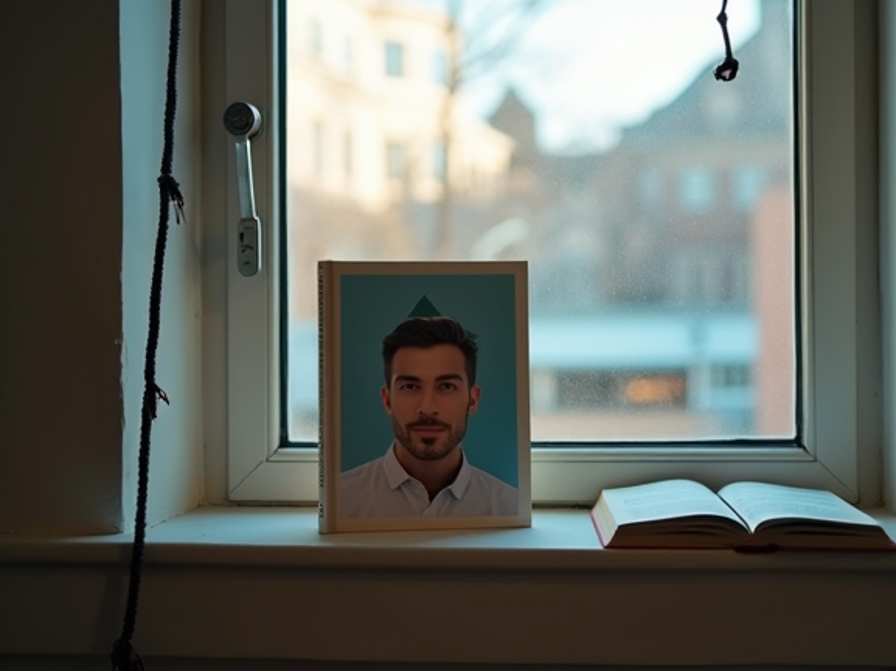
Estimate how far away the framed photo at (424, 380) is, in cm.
91.4
